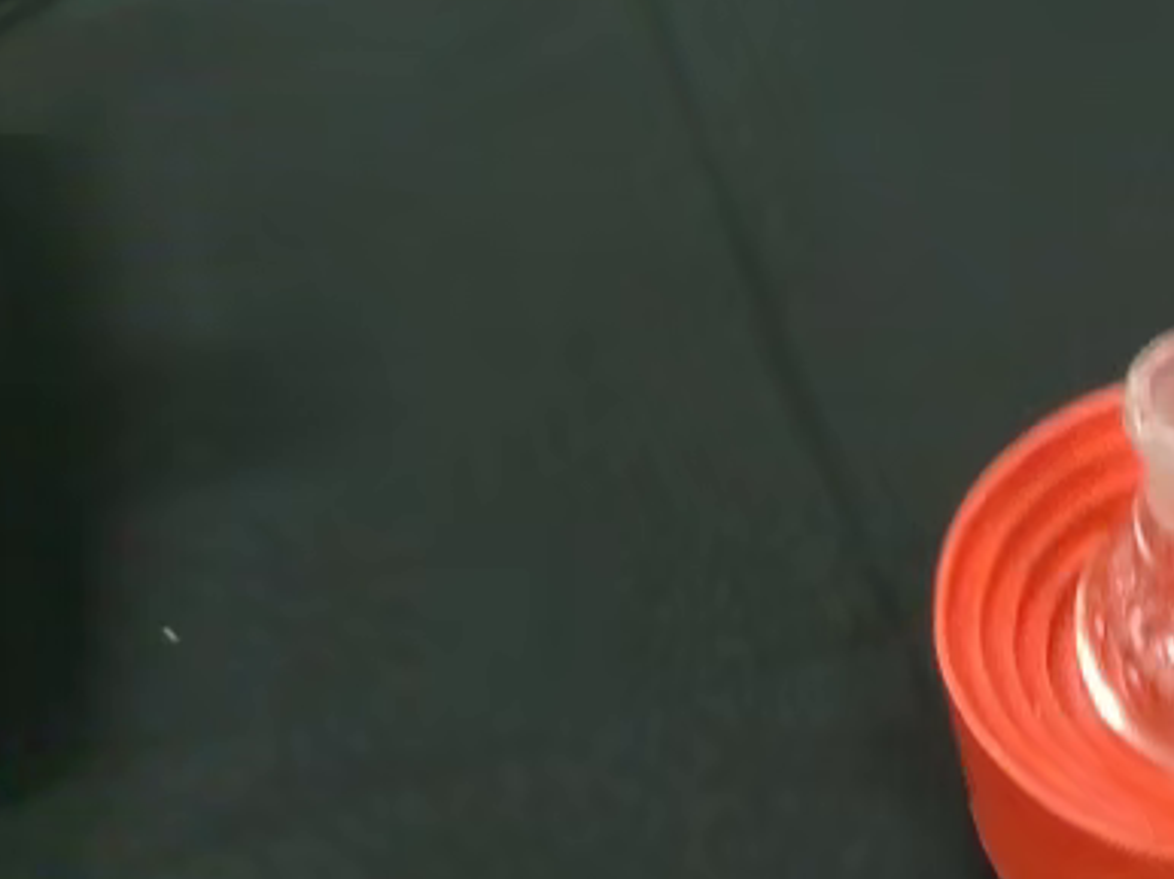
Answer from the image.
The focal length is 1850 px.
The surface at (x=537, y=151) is 0 millimeters above the tabletop.
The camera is 286 millimeters above the tabletop.
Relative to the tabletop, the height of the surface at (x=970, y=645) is 45 millimeters.
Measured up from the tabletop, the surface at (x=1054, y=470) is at 48 millimeters.
